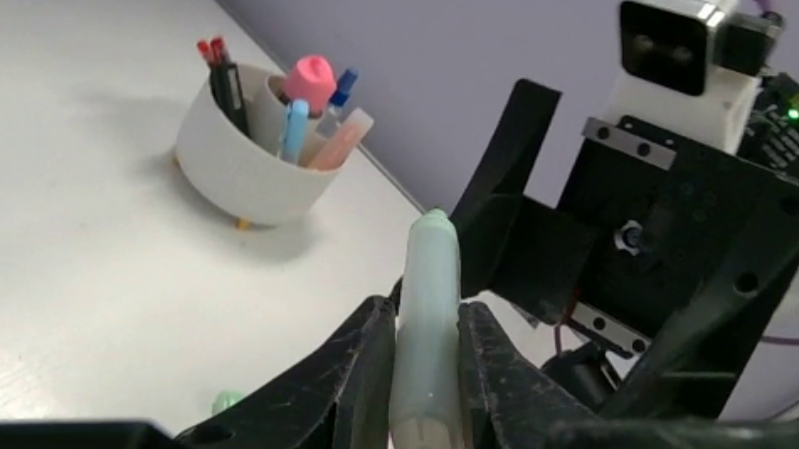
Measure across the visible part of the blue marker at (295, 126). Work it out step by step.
Physical size ~ 5.9 cm
Endpoints: (290, 162), (300, 99)
Apparent size = sqrt((300 - 290)**2 + (162 - 99)**2) = 64 px
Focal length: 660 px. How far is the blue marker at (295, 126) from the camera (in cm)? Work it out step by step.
Distance from the camera = focal length * physical size / apparent size = 660 * 5.9 / 64 = 60.8 cm
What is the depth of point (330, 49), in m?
0.937
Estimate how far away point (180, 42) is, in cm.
77.9
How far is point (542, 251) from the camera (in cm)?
30.4
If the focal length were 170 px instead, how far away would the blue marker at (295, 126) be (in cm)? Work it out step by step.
Distance from the camera = focal length * physical size / apparent size = 170 * 5.9 / 64 = 15.7 cm
